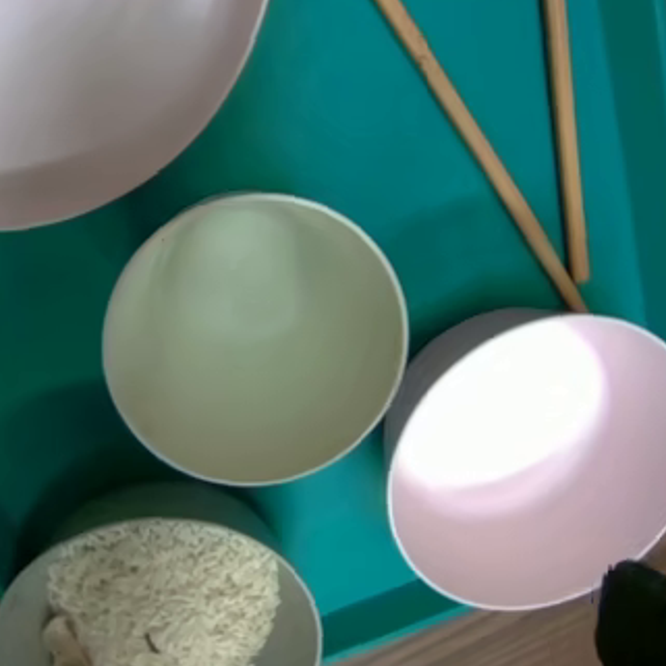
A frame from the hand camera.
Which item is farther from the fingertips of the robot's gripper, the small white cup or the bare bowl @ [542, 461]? the bare bowl
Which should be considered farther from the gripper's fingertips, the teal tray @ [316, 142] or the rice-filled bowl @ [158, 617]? the rice-filled bowl
